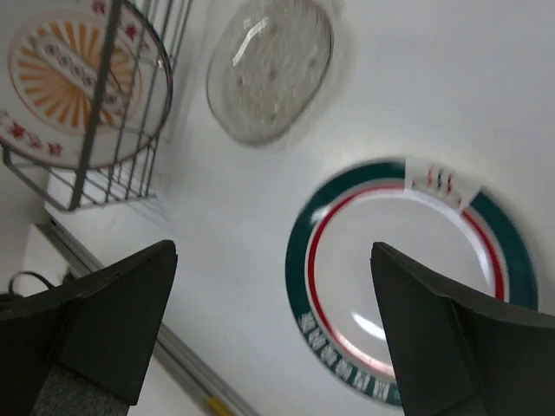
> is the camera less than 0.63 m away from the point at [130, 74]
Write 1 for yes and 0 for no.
1
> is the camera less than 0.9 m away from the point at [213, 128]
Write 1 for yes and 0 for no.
1
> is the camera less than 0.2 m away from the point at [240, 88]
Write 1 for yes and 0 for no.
0
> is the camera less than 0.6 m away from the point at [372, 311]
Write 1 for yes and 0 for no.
1
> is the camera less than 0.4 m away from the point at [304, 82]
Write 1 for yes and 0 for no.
1
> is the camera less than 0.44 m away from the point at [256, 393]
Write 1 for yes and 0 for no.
1
